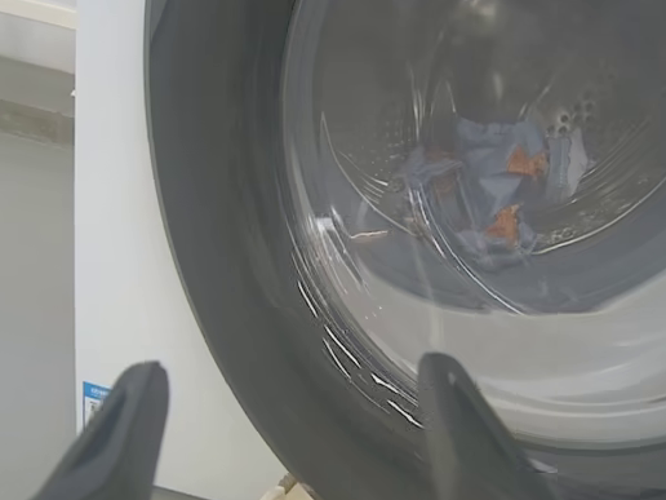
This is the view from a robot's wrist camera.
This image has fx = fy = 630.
Is the separation between pixel column 124, row 113 and the camera under 1000 mm? Answer yes or no.
=> Yes
Is the separation between pixel column 196, row 144 and the camera under 200 mm? Answer yes or no.
=> No
Is the separation between pixel column 26, row 473 and the camera under 1000 mm? Answer yes or no.
=> Yes
Is the separation between pixel column 0, row 159 and the camera under 2000 mm? Answer yes or no.
=> Yes
Is the separation between pixel column 238, row 438 and the camera under 1000 mm? Answer yes or no.
=> Yes
